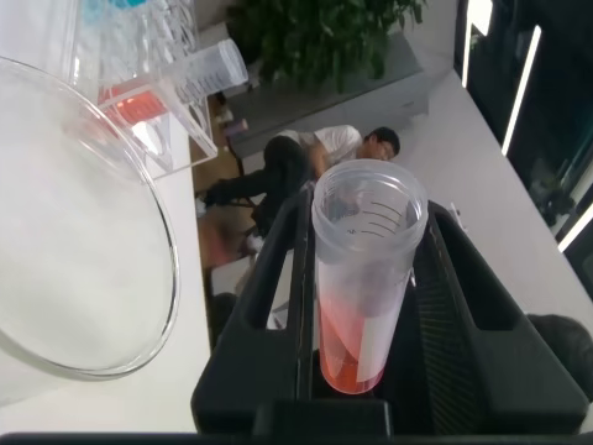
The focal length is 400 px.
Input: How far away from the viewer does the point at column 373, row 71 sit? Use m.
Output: Around 3.014 metres.
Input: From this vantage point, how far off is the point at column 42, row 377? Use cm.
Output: Around 20.0 centimetres.
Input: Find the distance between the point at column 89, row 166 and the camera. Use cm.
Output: Around 29.4 centimetres.
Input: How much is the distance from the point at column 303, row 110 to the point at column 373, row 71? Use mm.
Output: Around 635 millimetres.
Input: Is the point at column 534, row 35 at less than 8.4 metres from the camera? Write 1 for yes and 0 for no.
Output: 1
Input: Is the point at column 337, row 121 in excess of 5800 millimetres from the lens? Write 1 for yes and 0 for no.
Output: 0
